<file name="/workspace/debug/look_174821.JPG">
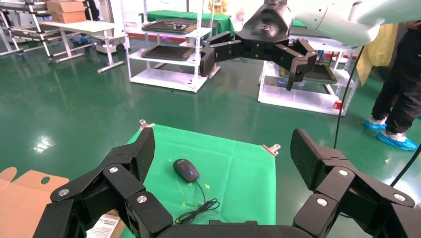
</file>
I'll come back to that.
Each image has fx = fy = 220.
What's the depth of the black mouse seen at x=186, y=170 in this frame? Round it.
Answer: 0.71 metres, roughly.
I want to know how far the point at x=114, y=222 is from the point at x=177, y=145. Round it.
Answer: Just about 0.36 metres.
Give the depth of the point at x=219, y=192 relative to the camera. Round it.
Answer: 0.69 metres, roughly.
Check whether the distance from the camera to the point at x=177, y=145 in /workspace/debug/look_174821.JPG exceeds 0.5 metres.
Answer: Yes.
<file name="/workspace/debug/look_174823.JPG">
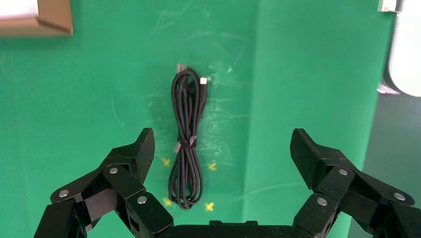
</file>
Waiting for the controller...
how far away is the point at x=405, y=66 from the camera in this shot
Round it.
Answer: The depth is 0.26 metres.
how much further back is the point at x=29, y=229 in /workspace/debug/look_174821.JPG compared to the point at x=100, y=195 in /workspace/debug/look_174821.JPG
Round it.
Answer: Estimated 0.46 metres.
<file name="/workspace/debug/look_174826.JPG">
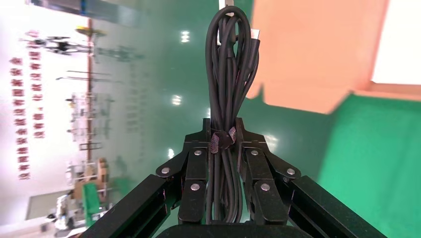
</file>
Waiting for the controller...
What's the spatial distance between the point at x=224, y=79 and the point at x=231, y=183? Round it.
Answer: About 0.07 metres.
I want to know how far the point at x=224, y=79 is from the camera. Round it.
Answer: About 0.15 metres.
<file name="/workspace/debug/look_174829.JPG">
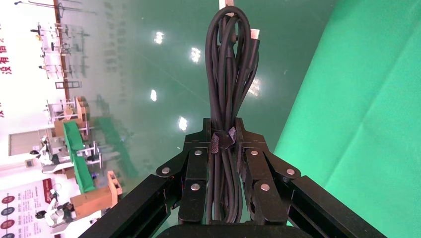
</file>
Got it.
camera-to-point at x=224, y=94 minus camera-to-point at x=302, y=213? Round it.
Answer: That's about 0.05 metres.
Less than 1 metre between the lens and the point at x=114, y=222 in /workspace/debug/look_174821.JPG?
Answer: Yes.
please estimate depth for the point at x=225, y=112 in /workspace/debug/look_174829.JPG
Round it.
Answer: Maybe 0.15 metres.
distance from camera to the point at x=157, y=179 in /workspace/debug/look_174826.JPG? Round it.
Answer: 0.10 metres, roughly.
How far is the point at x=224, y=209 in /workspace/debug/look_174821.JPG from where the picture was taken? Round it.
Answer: Maybe 0.64 metres.
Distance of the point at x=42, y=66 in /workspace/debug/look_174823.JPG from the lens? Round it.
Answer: 0.29 metres or so.
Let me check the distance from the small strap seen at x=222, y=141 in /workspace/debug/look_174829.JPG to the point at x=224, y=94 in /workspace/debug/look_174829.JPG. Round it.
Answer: Around 0.03 metres.
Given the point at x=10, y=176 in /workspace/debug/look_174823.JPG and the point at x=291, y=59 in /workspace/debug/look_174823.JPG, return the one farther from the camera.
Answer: The point at x=10, y=176 in /workspace/debug/look_174823.JPG is the farther one.
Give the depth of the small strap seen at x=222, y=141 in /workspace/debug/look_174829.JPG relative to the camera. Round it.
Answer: Somewhere near 0.15 metres.
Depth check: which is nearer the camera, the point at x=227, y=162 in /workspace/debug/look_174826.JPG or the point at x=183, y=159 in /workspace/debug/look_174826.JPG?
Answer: The point at x=183, y=159 in /workspace/debug/look_174826.JPG, by the look of it.
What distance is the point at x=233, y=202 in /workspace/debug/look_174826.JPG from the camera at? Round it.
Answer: That's 0.16 metres.
